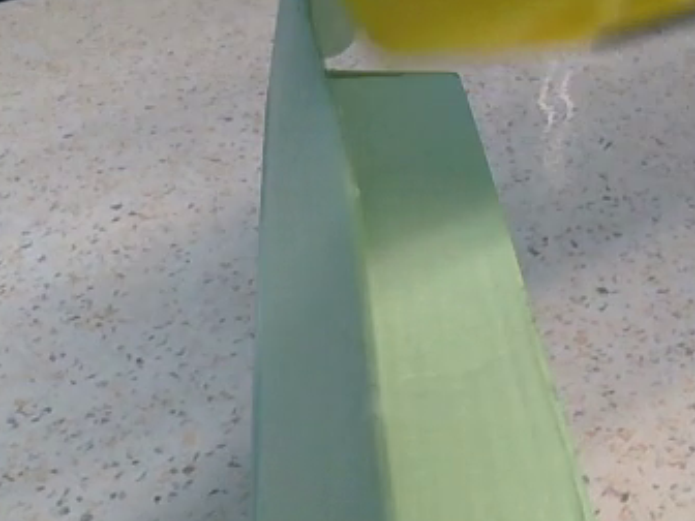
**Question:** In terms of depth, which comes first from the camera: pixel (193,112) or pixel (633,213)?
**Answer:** pixel (633,213)

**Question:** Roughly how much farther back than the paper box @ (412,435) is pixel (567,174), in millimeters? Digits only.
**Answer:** 248

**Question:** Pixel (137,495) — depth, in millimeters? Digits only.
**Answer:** 221

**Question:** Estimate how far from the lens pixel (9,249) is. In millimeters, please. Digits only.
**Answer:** 318

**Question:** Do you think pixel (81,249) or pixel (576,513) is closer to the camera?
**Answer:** pixel (576,513)

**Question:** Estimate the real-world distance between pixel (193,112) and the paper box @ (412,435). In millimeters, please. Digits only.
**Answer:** 331

